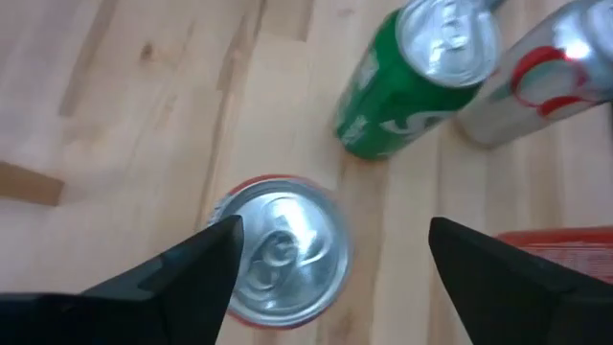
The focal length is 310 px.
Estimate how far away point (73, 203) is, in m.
0.216
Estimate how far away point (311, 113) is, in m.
0.261
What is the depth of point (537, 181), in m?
0.282
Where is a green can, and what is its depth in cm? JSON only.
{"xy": [428, 61], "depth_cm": 14.4}
